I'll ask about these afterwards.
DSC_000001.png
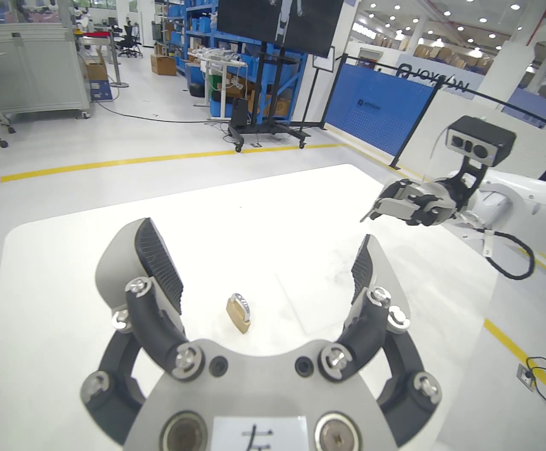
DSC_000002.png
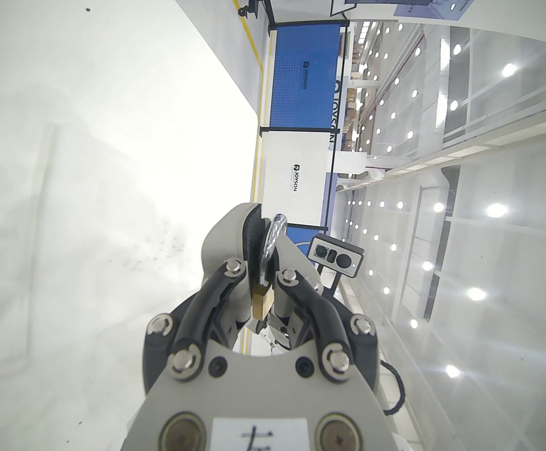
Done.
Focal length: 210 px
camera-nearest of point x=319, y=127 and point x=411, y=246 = point x=319, y=127
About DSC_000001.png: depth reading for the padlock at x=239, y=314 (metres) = 0.27
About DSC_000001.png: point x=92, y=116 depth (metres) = 2.27
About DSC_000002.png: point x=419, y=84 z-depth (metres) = 4.90
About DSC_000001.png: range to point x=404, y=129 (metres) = 2.64
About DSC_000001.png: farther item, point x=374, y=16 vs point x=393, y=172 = point x=374, y=16
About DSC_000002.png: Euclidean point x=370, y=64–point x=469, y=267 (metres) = 6.52
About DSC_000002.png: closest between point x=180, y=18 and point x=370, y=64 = point x=180, y=18
